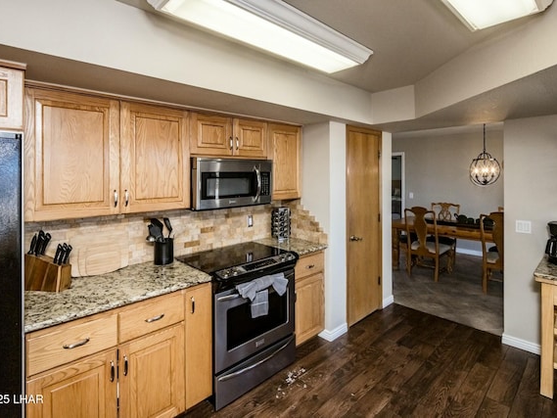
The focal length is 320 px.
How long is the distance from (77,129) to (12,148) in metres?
0.61

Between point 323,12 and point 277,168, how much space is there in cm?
154

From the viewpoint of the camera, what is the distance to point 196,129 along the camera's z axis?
7.88 ft

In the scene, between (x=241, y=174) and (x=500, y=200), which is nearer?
(x=241, y=174)

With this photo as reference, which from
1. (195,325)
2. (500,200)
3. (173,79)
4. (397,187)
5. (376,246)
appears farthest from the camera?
(397,187)

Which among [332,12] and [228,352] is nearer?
[332,12]

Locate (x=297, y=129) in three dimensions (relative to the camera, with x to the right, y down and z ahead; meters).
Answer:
(0.19, -0.79, 3.18)

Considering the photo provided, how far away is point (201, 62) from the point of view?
1824 mm

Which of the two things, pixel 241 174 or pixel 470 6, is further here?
pixel 241 174

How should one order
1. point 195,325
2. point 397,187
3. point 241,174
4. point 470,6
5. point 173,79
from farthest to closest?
point 397,187
point 241,174
point 195,325
point 173,79
point 470,6

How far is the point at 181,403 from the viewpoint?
6.75 ft

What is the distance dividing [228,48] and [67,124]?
3.42 ft

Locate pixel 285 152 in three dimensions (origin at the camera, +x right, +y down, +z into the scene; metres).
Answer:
(0.07, -0.55, 3.08)

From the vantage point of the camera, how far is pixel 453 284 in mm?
4540

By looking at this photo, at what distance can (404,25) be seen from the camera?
5.71 feet

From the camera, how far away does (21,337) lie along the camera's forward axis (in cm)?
138

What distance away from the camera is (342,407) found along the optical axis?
2.17m

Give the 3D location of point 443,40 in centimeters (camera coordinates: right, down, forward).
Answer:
(100, -102, 191)

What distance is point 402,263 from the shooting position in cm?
572

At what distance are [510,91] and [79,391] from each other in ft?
9.68

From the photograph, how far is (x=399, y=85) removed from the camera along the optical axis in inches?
111

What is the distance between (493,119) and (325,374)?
8.76ft

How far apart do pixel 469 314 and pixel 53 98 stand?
424 centimetres
